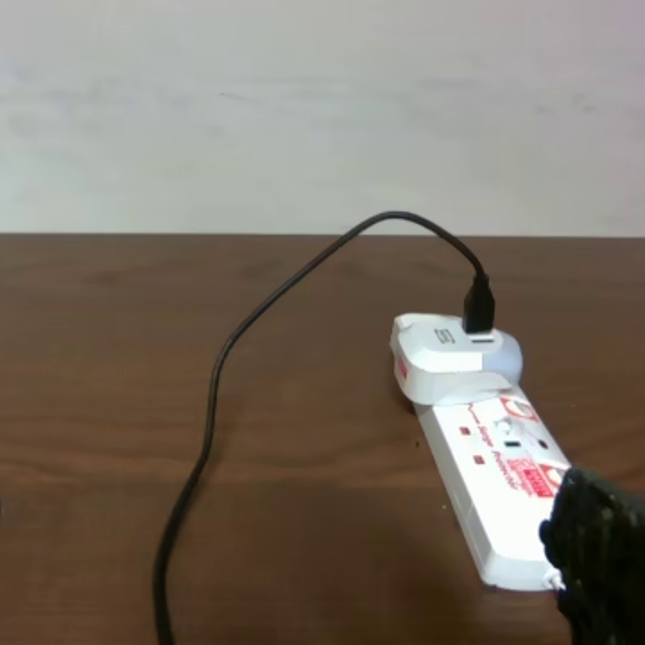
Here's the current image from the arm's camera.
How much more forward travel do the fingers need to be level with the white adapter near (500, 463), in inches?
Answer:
6.7 inches.
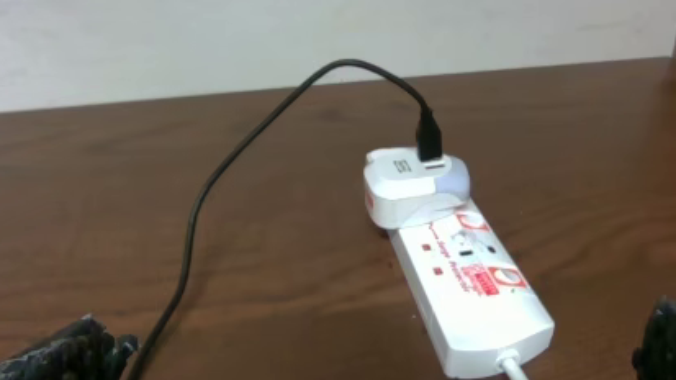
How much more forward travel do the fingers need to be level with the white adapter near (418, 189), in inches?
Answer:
9.3 inches.
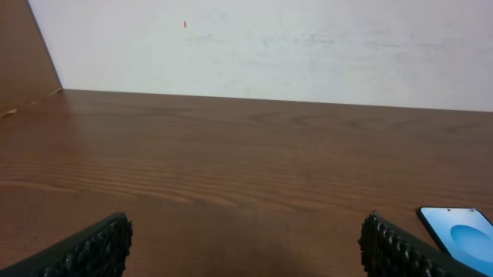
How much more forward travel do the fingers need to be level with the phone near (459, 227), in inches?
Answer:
5.7 inches.
